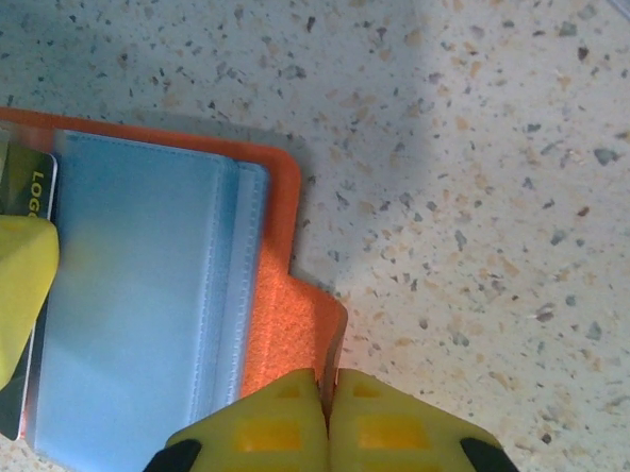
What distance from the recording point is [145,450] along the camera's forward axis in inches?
4.46

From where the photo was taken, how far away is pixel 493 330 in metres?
0.091

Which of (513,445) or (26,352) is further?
(26,352)

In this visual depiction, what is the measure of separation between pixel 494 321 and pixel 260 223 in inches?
2.34

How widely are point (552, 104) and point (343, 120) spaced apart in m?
0.045

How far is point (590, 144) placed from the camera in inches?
3.26

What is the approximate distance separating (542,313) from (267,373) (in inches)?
2.66

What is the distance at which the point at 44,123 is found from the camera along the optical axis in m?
0.130

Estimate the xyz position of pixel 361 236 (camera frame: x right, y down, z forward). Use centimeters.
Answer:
(1.1, 0.0, 10.0)

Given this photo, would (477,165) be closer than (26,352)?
Yes

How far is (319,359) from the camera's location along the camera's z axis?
10.5cm

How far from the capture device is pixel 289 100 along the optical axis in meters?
0.104

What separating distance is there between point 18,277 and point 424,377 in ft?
0.312

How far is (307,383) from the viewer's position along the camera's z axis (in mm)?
83

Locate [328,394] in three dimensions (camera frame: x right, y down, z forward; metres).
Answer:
(0.003, 0.030, 0.078)

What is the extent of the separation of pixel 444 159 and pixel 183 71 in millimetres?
73

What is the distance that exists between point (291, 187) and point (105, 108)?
0.064 metres

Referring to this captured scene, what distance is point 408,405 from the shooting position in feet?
0.240

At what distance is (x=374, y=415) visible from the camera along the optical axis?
71 mm

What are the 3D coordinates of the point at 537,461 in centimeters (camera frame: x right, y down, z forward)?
(4.9, 5.0, 8.9)

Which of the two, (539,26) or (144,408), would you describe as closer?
(539,26)
